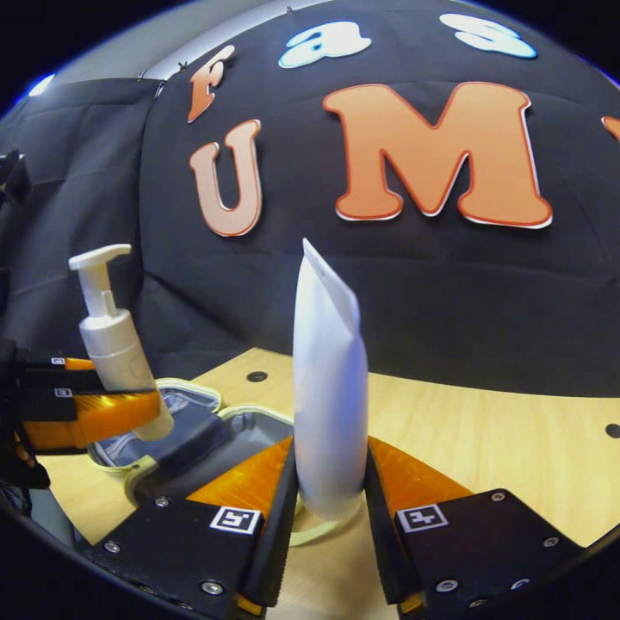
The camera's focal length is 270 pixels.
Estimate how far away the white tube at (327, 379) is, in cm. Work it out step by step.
True size ≈ 2.6 cm
Edge pixels: (294, 379), (366, 379)
Size in the image = 366 − 294 = 72 px
Depth = focal length × true size ÷ size in the image = 270 × 2.6 ÷ 72 = 9.8 cm
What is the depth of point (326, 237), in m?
0.478
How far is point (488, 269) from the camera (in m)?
0.365
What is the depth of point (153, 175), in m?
0.621
